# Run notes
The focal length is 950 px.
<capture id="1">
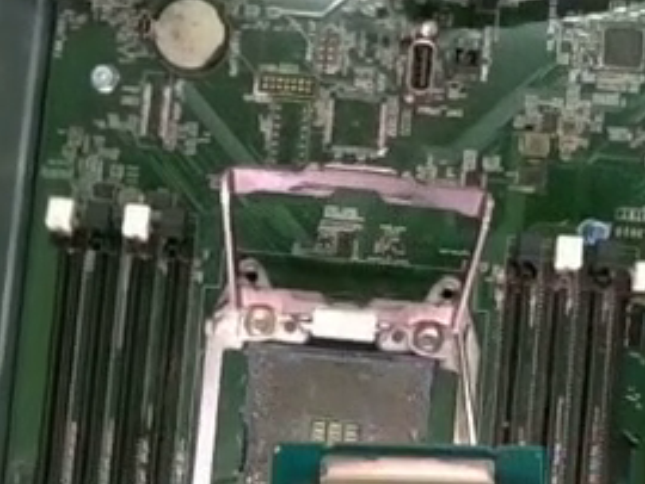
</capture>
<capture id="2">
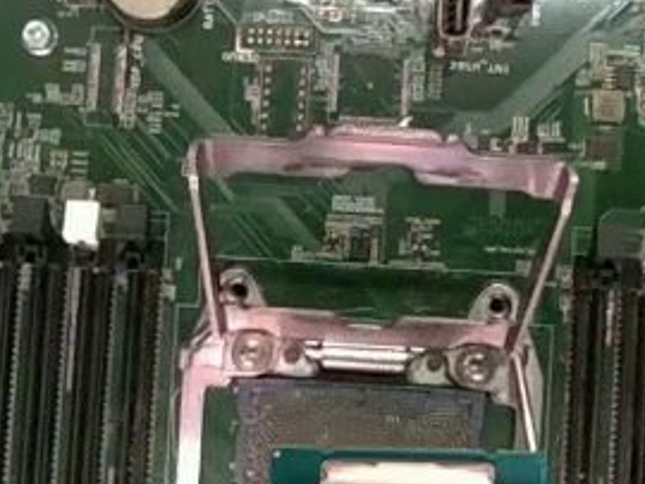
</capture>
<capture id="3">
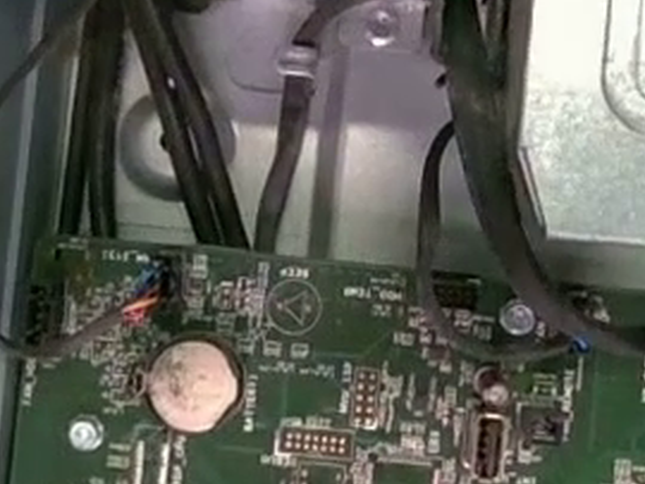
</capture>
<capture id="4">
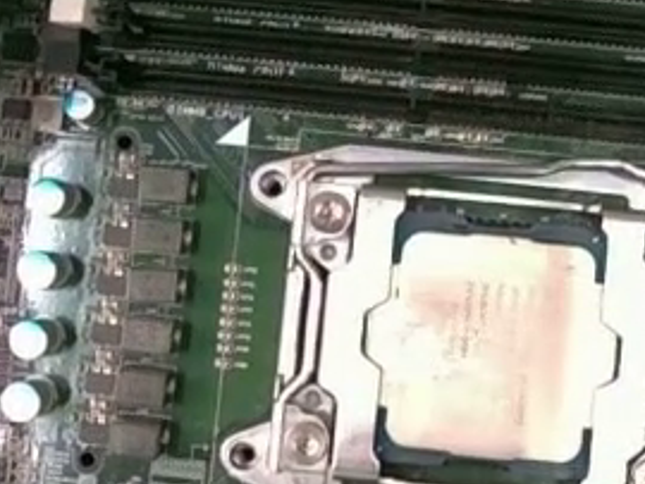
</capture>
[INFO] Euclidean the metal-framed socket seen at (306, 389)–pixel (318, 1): 3.2 in.
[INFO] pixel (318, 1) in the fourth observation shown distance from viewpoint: 7.7 in.
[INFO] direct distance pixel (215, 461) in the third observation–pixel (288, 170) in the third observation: 2.8 in.
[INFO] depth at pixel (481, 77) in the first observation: 10.5 in.
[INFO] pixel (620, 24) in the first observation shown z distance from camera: 10.5 in.
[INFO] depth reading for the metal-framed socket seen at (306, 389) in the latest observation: 7.7 in.
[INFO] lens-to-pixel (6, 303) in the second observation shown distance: 7.9 in.
